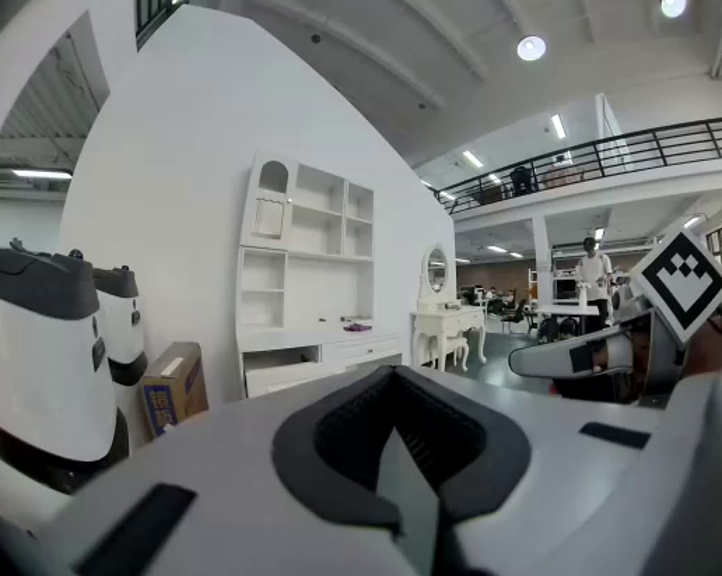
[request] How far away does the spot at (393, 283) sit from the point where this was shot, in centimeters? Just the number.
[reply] 211.5
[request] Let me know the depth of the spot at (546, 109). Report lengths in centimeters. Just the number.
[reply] 254.6
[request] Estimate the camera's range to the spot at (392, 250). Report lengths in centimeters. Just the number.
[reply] 210.7
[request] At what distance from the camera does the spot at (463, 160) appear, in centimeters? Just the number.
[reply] 458.5
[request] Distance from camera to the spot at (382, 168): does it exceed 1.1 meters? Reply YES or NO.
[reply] YES
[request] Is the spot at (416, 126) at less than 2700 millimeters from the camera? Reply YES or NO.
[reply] NO
